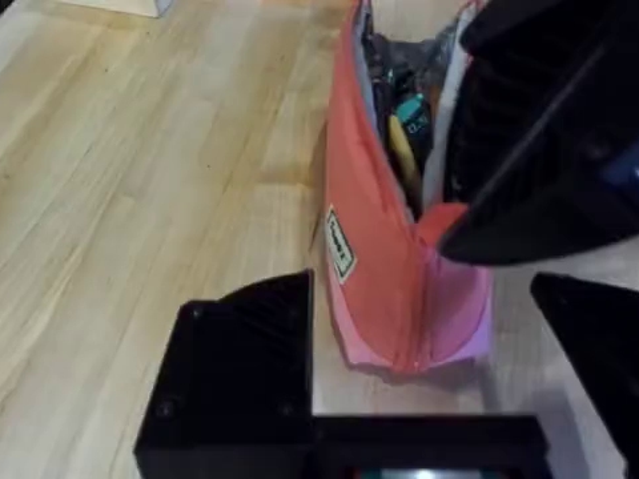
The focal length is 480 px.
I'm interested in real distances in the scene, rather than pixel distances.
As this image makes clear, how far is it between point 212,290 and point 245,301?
0.13 m

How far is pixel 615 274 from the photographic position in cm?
29.2

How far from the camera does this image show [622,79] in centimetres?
9.8

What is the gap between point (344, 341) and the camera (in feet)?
0.83

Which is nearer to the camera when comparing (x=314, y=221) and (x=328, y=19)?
(x=314, y=221)

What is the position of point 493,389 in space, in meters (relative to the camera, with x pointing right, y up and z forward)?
(0.091, -0.078, 0.254)

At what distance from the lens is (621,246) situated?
0.30m

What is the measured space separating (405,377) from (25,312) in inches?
8.50

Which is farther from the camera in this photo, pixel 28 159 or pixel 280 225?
pixel 28 159

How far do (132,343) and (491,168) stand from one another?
8.25 inches

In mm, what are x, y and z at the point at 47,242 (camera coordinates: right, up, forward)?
(-169, -2, 300)

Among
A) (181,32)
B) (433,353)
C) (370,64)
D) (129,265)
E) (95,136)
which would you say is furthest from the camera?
(181,32)

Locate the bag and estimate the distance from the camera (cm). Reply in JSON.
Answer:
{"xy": [373, 266], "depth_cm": 21.8}

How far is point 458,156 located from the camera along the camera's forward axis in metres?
0.16

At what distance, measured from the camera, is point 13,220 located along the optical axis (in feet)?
1.01

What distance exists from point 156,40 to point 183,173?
0.15 m

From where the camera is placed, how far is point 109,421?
0.24m

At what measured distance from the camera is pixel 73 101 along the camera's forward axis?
0.37 m
